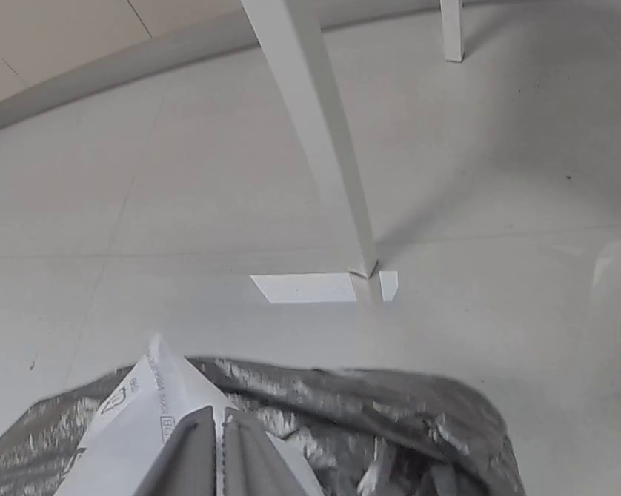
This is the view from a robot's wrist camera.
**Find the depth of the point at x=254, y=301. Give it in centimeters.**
I'd say 43.6 cm.

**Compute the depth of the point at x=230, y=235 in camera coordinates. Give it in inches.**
It's about 19.1 in away.

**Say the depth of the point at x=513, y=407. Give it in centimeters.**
It's about 32.8 cm away.

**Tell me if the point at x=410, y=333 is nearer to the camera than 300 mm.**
no

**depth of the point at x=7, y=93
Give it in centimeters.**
69.6 cm or so.

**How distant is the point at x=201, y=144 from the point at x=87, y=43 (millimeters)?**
Estimated: 351 mm.

